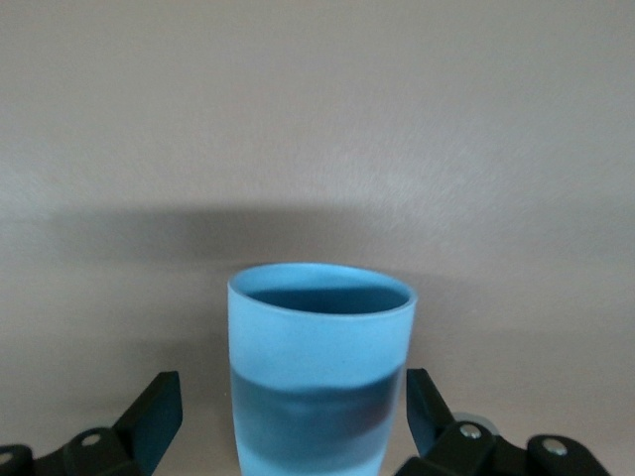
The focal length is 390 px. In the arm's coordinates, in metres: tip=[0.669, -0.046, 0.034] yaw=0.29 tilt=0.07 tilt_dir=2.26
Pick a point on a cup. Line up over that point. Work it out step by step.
Cup: pixel (320, 329)
Where the gripper would land: (294, 379)
Gap right in the image ≈ 0.012 m
Gap up in the image ≈ 0.031 m
Image right, in the arm's axes = (cos(yaw), sin(yaw)) = (cos(0.29), sin(0.29)) = (0.958, 0.286)
Image up, in the arm's axes = (-sin(yaw), cos(yaw)) = (-0.286, 0.958)
Move = gap right × image right + gap up × image up = 0.012 × (0.958, 0.286) + 0.031 × (-0.286, 0.958) = (0.003, 0.033) m
Goal = tip + move = (0.669, -0.046) + (0.003, 0.033) = (0.672, -0.013) m
Distance to move = √(0.003² + 0.033²) = 0.033 m
Lined up already (within 0.02 m)? 0.033 ≥ 0.02, so no
